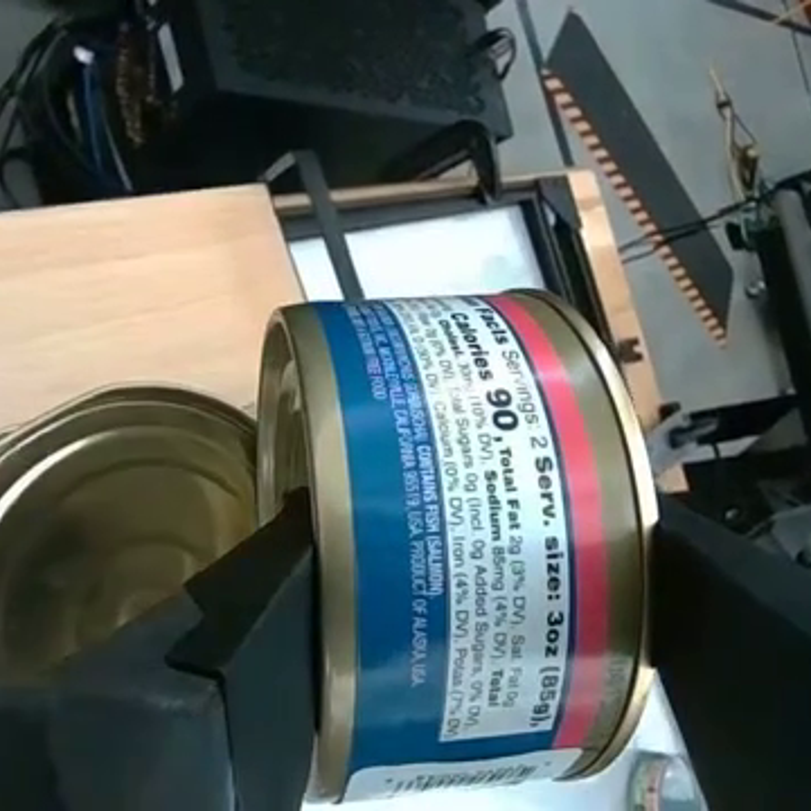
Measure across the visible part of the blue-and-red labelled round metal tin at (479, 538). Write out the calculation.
Real span ≈ 4.4 cm
Edge pixels: (318, 552), (653, 525)
Span in pixels = √((653 - 318)² + (552 - 525)²) = 336 px
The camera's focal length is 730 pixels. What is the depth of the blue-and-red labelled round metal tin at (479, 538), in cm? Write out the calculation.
Depth = focal length · real span / span in pixels = 730 · 4.4 / 336 = 9.6 cm
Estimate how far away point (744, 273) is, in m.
3.620
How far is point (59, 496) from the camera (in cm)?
13.0
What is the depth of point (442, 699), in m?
0.092
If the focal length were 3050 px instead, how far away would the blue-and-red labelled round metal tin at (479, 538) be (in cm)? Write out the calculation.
Depth = focal length · real span / span in pixels = 3050 · 4.4 / 336 = 39.9 cm
